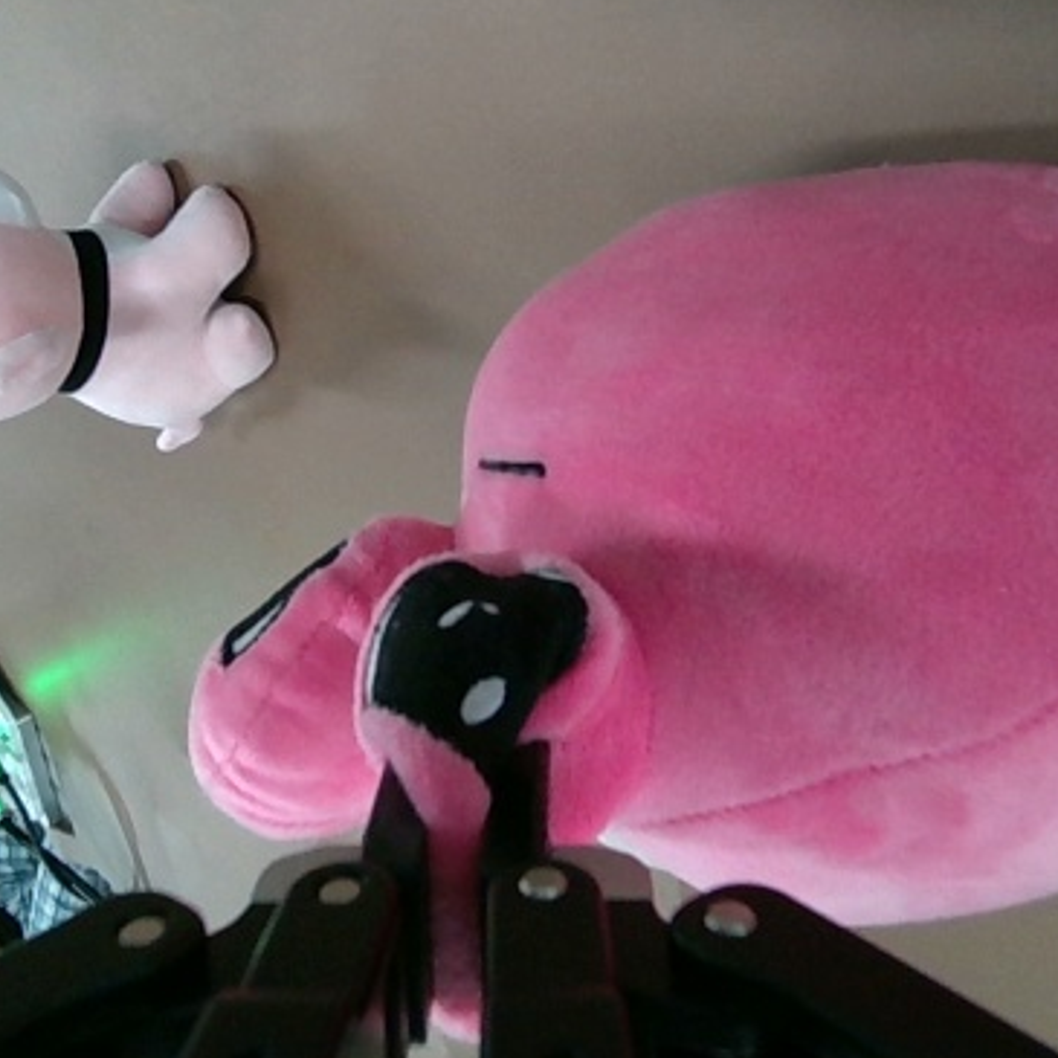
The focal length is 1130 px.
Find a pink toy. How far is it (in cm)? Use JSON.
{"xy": [943, 502], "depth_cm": 17.0}
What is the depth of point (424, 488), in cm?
49.7
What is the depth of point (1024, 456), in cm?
17.1
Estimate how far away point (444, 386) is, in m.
0.460
